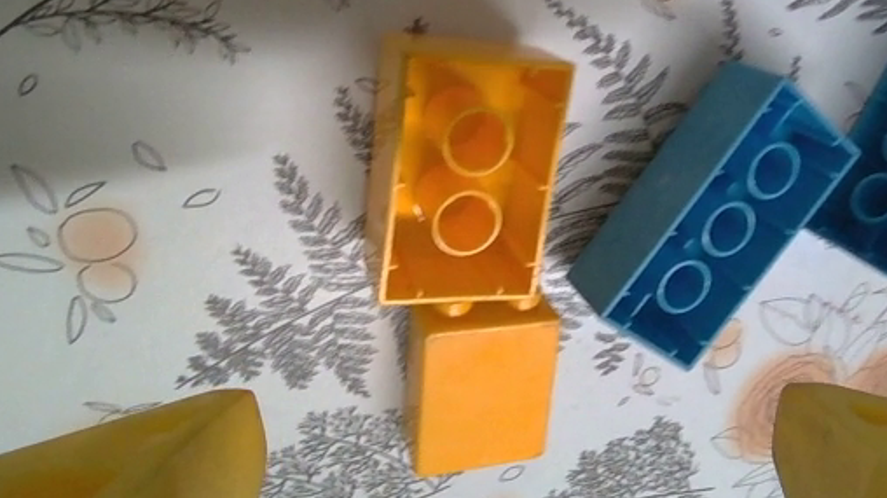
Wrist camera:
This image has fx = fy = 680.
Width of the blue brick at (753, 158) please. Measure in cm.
Something like 3.6 centimetres.

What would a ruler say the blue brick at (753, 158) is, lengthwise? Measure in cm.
Approximately 6.2 centimetres.

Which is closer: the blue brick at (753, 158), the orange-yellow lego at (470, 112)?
It looks like the orange-yellow lego is nearer.

